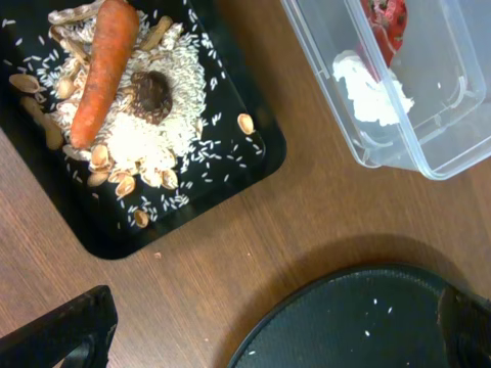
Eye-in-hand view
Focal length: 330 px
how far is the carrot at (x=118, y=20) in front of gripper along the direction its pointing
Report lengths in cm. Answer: 21.7 cm.
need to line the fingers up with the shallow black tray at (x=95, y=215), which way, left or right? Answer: Left.
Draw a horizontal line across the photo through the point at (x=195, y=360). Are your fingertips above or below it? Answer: Above.
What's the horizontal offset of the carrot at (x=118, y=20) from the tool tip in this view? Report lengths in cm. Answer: Left: 12.6 cm.
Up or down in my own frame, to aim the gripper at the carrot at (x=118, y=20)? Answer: Up.
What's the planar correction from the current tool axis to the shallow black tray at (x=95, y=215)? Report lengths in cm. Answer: Left: 16.2 cm / down: 8.0 cm.
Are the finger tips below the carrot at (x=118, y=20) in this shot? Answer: Yes.
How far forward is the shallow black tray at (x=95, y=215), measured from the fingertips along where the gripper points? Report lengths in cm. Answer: 17.9 cm.
